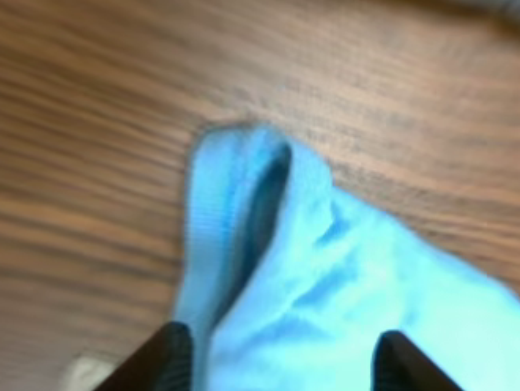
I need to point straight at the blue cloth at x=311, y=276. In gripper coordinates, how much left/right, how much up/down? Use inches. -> right 0.3 inches; down 1.1 inches
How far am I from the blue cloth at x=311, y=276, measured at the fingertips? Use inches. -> 2.5 inches
